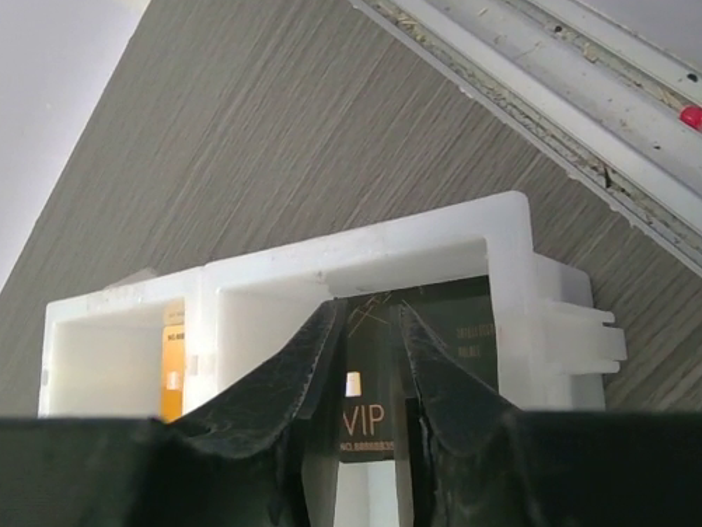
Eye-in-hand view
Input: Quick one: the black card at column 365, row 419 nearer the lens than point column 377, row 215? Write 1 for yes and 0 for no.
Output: 1
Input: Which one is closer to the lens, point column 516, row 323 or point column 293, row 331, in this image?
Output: point column 516, row 323
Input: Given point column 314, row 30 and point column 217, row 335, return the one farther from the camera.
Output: point column 314, row 30
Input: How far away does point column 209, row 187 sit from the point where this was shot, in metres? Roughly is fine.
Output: 0.35
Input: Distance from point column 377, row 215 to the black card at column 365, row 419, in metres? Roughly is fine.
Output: 0.09
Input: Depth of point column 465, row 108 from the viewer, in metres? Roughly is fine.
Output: 0.25
